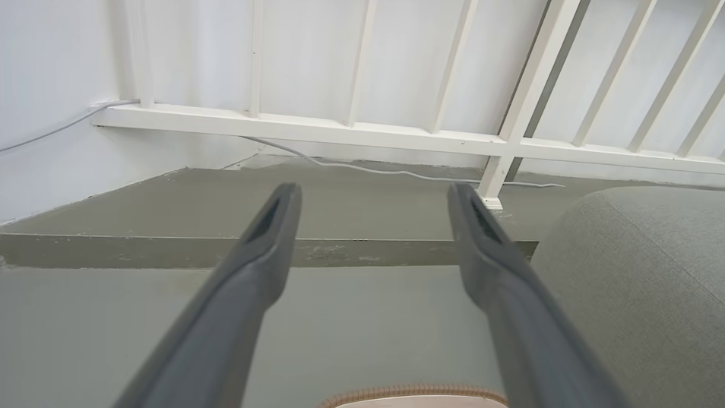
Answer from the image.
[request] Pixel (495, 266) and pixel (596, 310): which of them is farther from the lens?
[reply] pixel (596, 310)
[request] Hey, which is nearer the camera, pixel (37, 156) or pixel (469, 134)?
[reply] pixel (37, 156)
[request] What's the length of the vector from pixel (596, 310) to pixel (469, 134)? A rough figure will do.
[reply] 17 inches
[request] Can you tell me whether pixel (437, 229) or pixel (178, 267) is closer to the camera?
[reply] pixel (178, 267)
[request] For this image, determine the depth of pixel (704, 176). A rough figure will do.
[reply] 43 inches
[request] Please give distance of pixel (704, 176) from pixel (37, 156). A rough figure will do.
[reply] 66 inches
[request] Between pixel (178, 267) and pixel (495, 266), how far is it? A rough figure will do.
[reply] 29 inches
